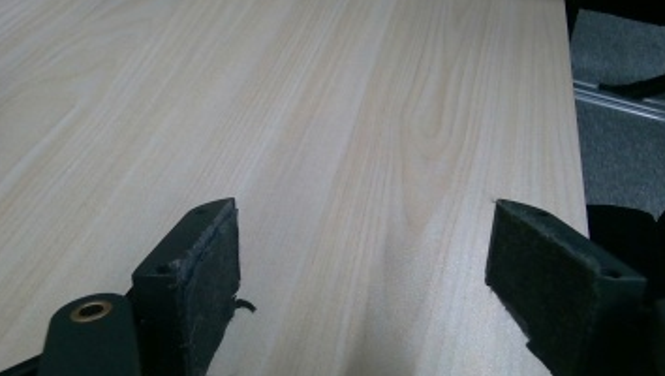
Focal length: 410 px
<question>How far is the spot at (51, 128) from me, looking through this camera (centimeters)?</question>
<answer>17.8 centimeters</answer>
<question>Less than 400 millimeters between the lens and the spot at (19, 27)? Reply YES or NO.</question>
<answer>YES</answer>
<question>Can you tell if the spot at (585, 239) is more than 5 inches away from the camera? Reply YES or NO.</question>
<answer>NO</answer>
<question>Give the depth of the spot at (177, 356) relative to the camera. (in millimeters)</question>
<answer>68 millimeters</answer>
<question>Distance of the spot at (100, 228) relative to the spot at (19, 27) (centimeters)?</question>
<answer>14.1 centimeters</answer>
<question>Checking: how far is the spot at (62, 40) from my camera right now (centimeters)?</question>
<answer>21.2 centimeters</answer>
